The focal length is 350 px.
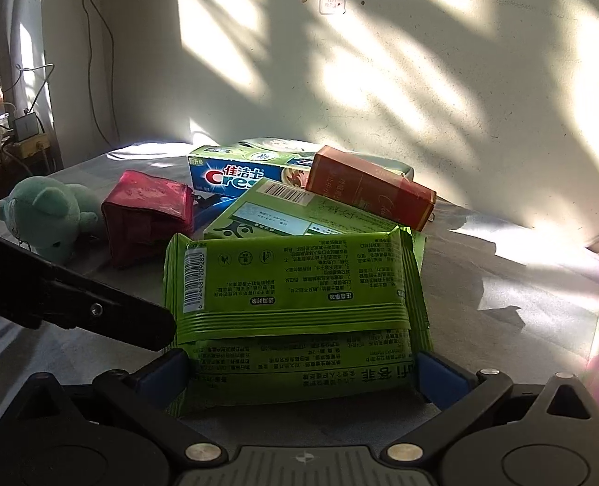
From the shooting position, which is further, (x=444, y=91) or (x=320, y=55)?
(x=320, y=55)

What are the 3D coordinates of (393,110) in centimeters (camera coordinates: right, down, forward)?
(10.4, -15.0, 35.6)

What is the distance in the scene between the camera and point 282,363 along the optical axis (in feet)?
0.40

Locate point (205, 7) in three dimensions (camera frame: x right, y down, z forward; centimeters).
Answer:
(-14.3, -36.0, 41.9)

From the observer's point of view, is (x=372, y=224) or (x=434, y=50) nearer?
(x=372, y=224)

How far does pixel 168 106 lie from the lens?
563 mm

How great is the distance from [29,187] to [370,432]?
0.27 metres

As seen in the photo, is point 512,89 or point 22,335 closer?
point 22,335

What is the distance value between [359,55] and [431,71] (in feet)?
0.28

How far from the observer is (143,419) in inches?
2.46

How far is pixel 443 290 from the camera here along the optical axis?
215mm

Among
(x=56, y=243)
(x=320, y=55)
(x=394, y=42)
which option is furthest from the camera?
(x=320, y=55)

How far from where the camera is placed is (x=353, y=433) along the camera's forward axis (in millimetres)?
129

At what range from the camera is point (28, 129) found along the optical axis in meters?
0.55

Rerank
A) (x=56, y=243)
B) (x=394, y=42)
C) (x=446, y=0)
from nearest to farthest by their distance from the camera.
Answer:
(x=56, y=243) < (x=446, y=0) < (x=394, y=42)

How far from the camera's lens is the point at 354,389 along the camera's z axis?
5.22 inches

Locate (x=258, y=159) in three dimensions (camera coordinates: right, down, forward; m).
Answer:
(-0.035, -0.071, 0.286)

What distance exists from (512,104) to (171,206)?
328 mm

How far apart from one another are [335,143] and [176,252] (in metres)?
0.32

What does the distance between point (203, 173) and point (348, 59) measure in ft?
0.69

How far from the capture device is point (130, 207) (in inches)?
8.71

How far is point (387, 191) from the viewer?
0.740 feet

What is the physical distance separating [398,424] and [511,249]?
21.3cm
